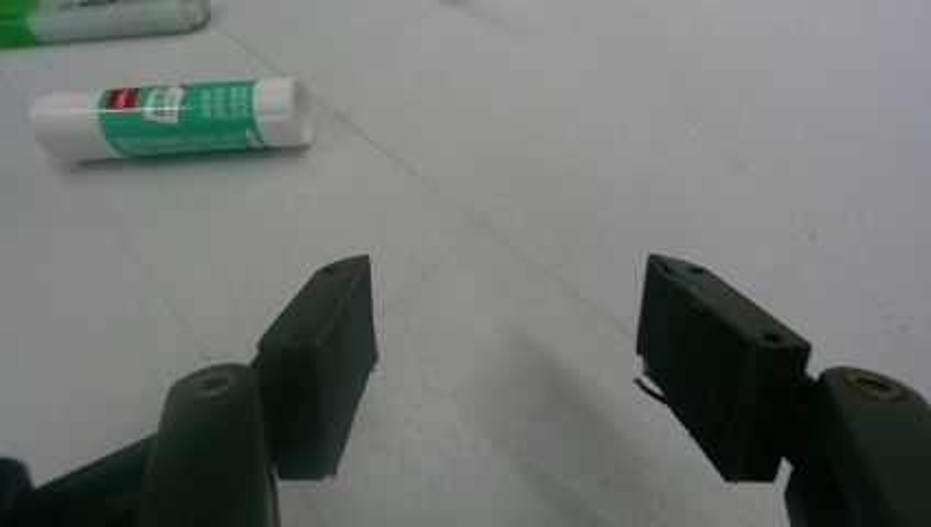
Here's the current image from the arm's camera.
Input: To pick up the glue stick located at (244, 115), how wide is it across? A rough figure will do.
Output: Close to 2 cm.
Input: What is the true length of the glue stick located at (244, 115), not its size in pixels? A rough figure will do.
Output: Somewhere around 10 cm.
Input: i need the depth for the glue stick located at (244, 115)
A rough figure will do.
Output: 17 cm from the camera.
